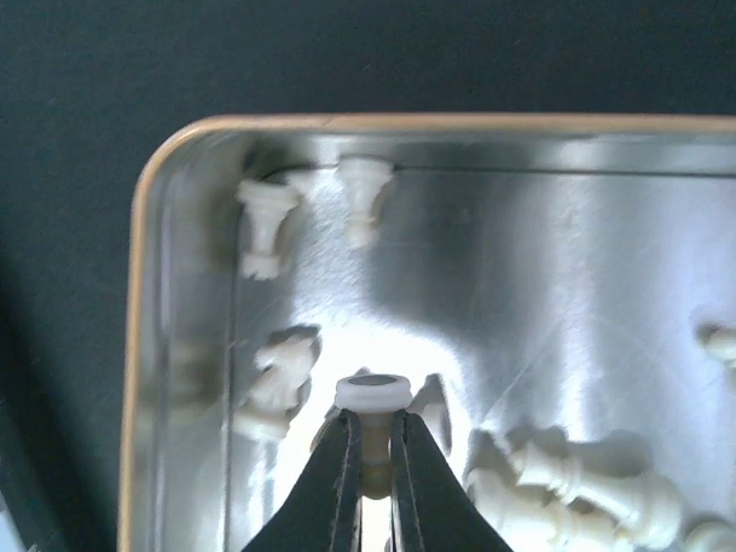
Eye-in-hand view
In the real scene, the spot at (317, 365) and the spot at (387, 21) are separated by 10.9 centimeters, point to point.
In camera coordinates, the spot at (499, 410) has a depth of 14.0 centimeters.
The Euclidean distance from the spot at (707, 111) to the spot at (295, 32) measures 12.4 centimeters.
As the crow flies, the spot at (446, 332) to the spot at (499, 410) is 2.8 centimeters.
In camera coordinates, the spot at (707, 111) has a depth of 13.3 centimeters.
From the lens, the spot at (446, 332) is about 14.2 centimeters away.
